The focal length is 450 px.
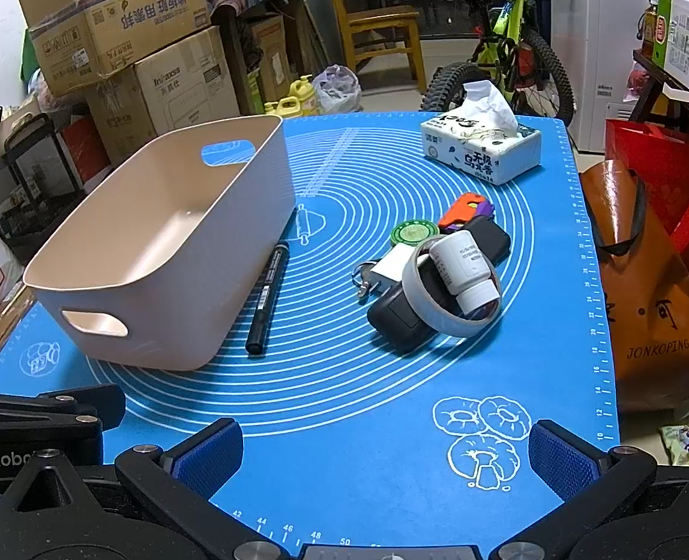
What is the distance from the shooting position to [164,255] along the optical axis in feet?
1.74

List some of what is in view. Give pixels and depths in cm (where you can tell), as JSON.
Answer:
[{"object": "black marker", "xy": [267, 295], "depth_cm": 41.4}, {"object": "white bottle", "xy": [467, 266], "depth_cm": 33.6}, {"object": "empty beige bin", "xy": [167, 253]}, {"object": "bicycle", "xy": [497, 55], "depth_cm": 99.1}, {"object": "white tape ring", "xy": [443, 313]}, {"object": "orange bag", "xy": [653, 295], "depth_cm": 61.3}]

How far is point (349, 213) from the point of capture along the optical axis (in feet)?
1.70

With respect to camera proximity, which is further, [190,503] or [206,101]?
[206,101]

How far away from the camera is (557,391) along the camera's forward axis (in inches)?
11.61

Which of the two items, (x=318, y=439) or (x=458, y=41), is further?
(x=458, y=41)

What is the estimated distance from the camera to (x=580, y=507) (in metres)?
0.06

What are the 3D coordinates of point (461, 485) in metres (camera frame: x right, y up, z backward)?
(0.073, -0.131, -0.259)

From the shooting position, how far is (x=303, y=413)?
0.33 m

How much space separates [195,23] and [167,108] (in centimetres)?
30.6

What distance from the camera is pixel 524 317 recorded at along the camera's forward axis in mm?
354

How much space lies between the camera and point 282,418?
326 millimetres

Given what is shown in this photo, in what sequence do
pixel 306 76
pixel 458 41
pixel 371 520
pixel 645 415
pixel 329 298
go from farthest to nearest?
pixel 458 41
pixel 306 76
pixel 645 415
pixel 329 298
pixel 371 520

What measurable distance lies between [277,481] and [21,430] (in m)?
0.21

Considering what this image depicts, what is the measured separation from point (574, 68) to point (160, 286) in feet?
5.35

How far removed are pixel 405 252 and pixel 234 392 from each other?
195mm

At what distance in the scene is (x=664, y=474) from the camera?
0.231 feet

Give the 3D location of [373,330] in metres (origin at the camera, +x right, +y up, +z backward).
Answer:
(0.024, -0.042, -0.376)
